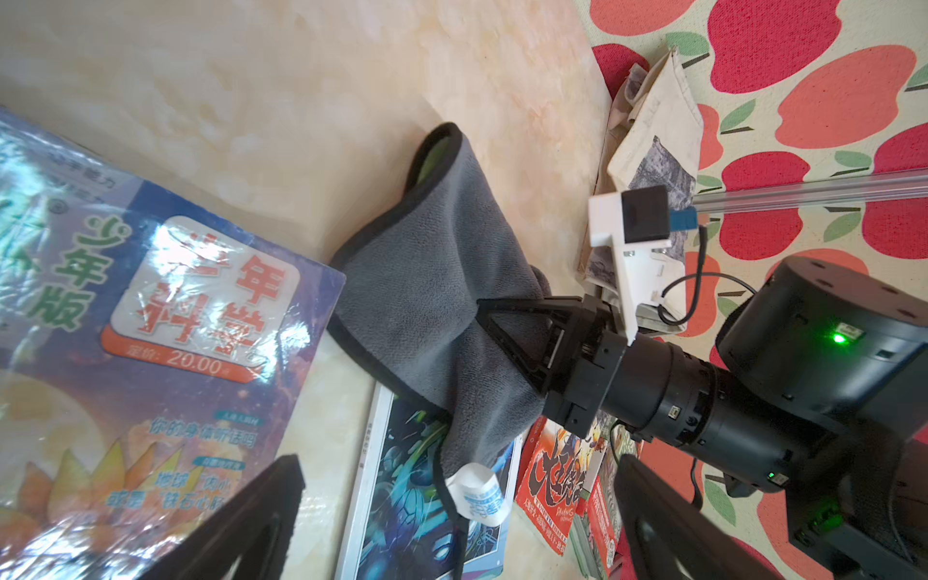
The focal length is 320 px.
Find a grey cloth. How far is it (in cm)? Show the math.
Pixel: (436, 254)
Edge pixels: (382, 215), (539, 414)
Apparent size = √((539 - 382)² + (414 - 215)²) = 253 px
Real size ≈ 16.9 cm
Depth = focal length · real size / apparent size = 320 · 16.9 / 253 = 21.4 cm
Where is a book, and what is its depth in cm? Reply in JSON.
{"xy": [398, 538], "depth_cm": 22.1}
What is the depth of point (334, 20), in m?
0.180
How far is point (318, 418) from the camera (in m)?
0.184
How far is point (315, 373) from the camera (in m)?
0.182
